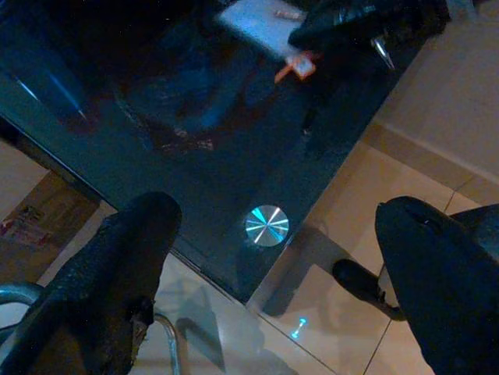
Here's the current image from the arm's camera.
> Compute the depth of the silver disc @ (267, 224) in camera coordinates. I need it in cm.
20.9 cm
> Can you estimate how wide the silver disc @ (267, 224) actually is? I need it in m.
0.028 m
